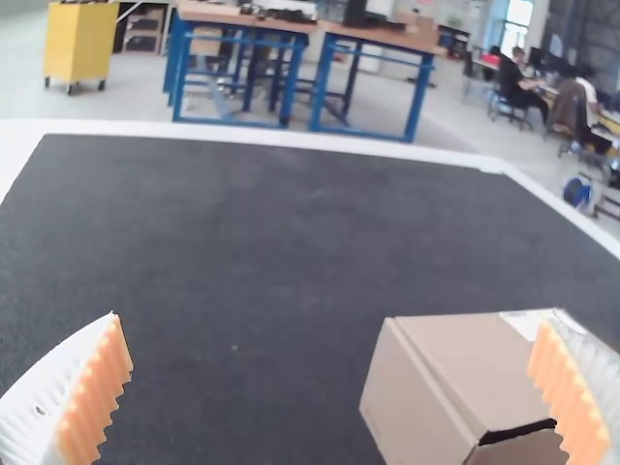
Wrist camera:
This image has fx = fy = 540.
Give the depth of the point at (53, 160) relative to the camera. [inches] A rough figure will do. about 29 inches
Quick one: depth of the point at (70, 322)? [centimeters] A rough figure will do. about 41 centimeters
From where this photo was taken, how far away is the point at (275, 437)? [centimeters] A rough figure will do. about 36 centimeters
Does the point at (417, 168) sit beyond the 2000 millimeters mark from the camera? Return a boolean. false
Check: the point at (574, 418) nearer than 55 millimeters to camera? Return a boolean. false
